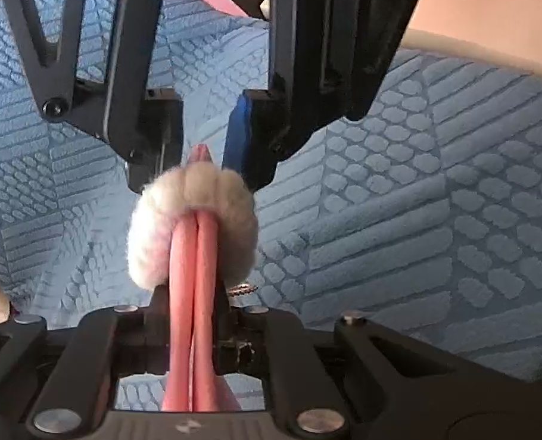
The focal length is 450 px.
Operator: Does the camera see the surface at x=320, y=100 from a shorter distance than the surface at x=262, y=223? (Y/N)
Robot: Y.
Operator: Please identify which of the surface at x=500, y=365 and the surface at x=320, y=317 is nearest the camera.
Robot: The surface at x=500, y=365.
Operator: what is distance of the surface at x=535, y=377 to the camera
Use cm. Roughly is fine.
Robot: Around 11 centimetres.
